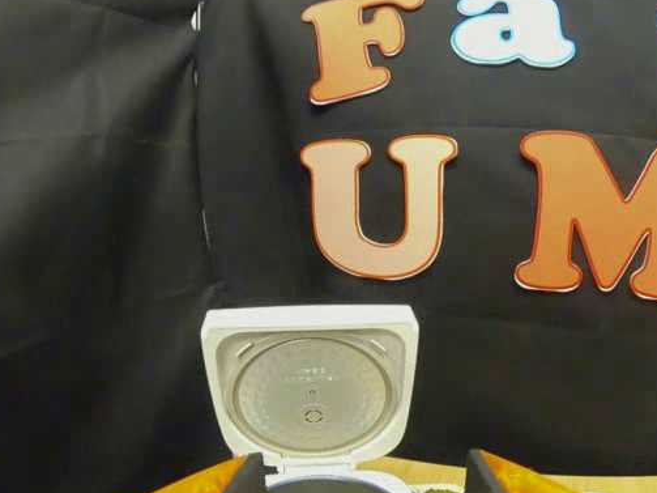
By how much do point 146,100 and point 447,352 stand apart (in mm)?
899

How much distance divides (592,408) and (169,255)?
941mm

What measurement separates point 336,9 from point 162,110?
1.566ft

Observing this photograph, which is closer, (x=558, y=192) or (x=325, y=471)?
(x=325, y=471)

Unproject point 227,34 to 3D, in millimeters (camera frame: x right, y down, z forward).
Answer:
(-280, -654, 975)

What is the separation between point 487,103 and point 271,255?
0.608 meters

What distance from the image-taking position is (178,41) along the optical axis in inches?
37.86

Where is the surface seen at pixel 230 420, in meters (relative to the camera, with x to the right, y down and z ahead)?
(-0.126, 0.240, 0.465)

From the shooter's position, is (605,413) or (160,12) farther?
(160,12)

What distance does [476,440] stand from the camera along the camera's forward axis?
2.278 feet

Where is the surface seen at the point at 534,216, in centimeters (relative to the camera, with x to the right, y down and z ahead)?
(33.1, -6.2, 61.7)

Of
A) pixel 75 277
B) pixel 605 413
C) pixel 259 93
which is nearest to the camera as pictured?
pixel 605 413

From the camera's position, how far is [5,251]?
542 mm

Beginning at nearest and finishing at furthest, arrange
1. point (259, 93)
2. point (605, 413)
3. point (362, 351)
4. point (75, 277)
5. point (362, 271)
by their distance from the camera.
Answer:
point (362, 351)
point (605, 413)
point (75, 277)
point (362, 271)
point (259, 93)

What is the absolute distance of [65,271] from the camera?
658 millimetres

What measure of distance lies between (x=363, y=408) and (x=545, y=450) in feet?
1.490

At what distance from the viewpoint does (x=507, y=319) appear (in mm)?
655

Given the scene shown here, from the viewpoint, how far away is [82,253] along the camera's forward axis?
27.43 inches

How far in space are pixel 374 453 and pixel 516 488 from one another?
0.438m

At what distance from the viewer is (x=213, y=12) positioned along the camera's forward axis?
0.993 metres

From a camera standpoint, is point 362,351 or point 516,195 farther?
point 516,195

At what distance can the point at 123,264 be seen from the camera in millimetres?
788

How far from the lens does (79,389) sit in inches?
25.56
